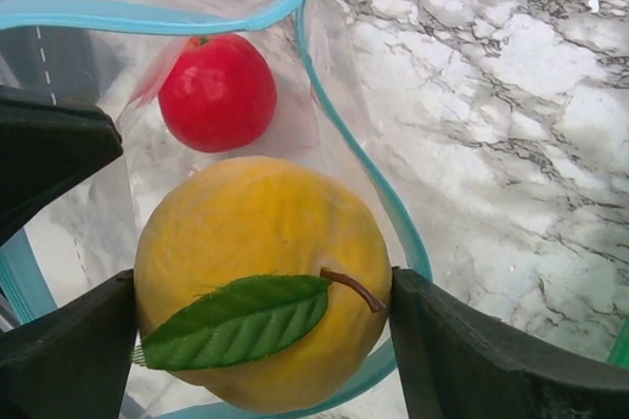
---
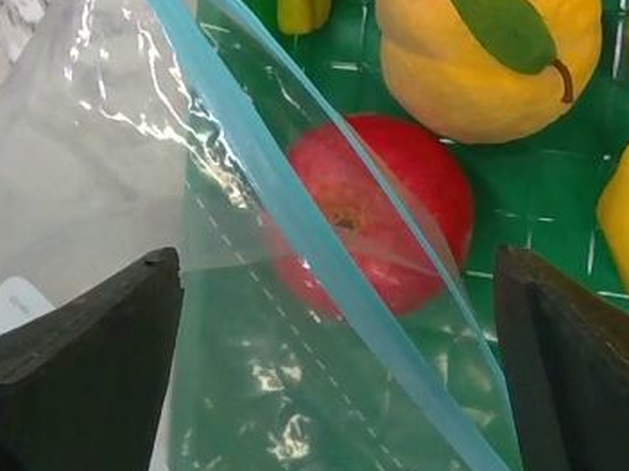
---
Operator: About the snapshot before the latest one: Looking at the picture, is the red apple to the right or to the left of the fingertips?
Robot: Left.
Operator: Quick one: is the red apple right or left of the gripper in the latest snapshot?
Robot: Right.
